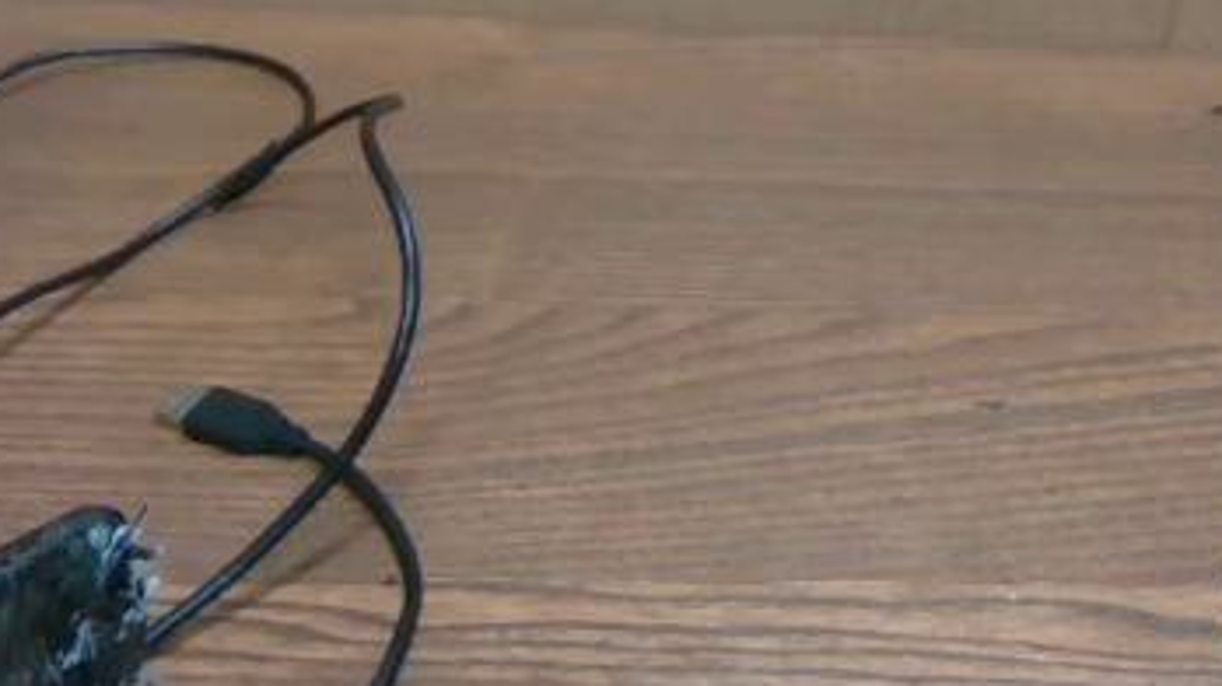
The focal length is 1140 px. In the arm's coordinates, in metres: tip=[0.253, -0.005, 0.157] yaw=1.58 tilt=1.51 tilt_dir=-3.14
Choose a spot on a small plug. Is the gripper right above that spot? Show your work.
Small plug: at (222, 418)
Going straight down, the gripper lands: below the image
Gap right in the image ~ -0.130 m
Gap up in the image ~ 0.186 m
Image right, in the arm's axes = (cos(yaw), sin(yaw)) = (cos(1.58), sin(1.58)) = (-0.009, 1.000)
Image up, in the arm's axes = (-sin(yaw), cos(yaw)) = (-1.000, -0.009)
Move = gap right * image right + gap up * image up = -0.130 * (-0.009, 1.000) + 0.186 * (-1.000, -0.009) = (-0.185, -0.132) m
New position = tip + move = (0.253, -0.005) + (-0.185, -0.132) = (0.068, -0.137) m
Length of the move = sqrt((-0.185)**2 + (-0.132)**2) = 0.227 m
Lined up (within 0.02 m)? 0.227 >= 0.02, so no
